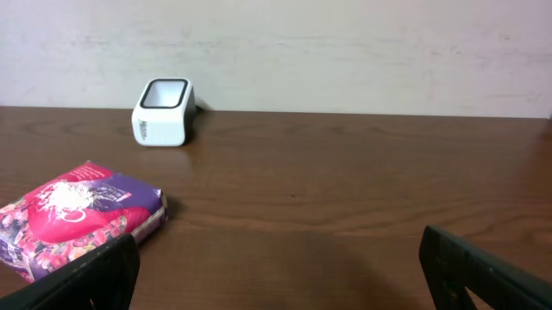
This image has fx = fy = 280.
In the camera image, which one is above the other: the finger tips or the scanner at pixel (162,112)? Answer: the scanner at pixel (162,112)
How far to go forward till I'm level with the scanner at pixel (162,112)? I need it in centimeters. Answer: 37.5 cm
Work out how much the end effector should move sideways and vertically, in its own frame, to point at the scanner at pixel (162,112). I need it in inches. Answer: left: 7.3 in, down: 2.3 in
